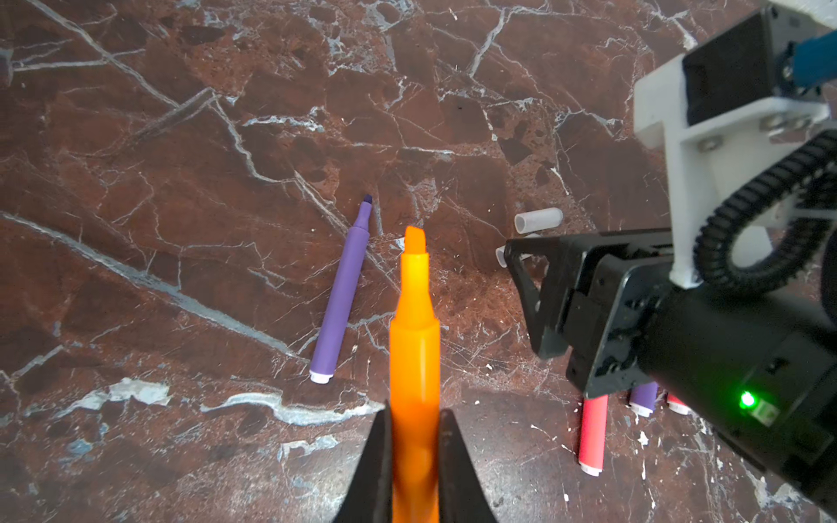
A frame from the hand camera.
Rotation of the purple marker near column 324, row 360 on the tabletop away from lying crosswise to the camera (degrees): 76 deg
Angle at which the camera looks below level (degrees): 75 deg
